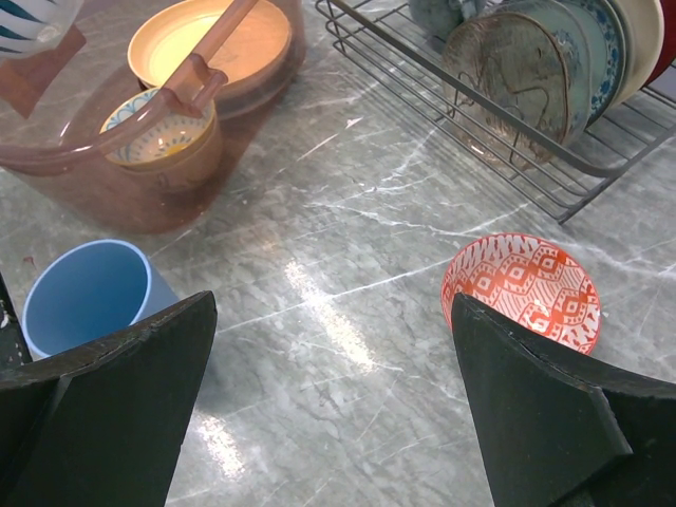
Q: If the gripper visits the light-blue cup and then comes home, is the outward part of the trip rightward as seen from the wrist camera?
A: No
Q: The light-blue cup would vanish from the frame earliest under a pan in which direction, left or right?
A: Right
